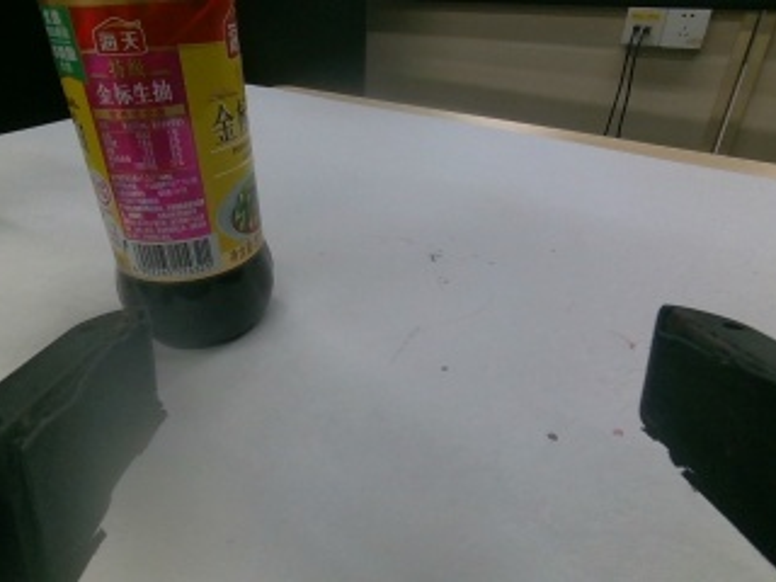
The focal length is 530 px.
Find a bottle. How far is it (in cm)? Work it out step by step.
Position in the image: (170, 170)
Edge pixels: (91, 179), (251, 156)
Size in pixels = sqrt((251 - 91)^2 + (179 - 156)^2) = 162 px
Physical size: about 5.7 cm
Depth = focal length * physical size / size in pixels = 530 * 5.7 / 162 = 18.6 cm
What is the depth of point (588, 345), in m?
0.218
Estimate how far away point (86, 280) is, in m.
0.277
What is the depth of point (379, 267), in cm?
28.0
